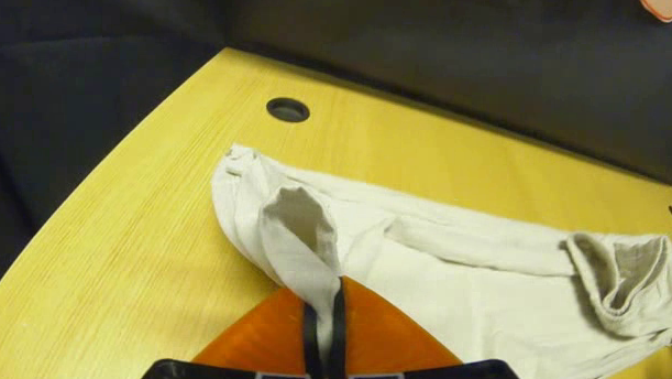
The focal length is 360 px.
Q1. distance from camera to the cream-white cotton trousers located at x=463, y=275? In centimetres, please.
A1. Approx. 28.0 cm

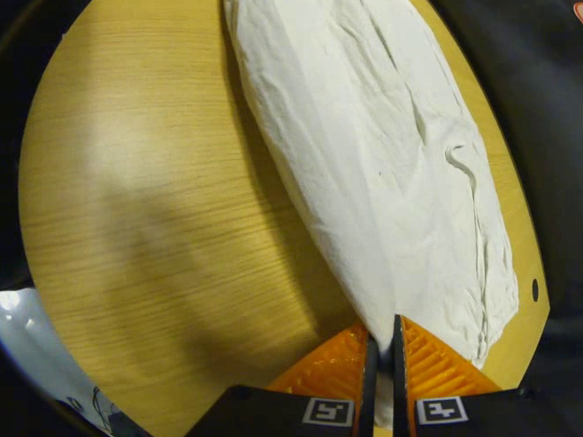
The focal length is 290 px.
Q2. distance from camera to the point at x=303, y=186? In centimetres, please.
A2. Approx. 13.8 cm

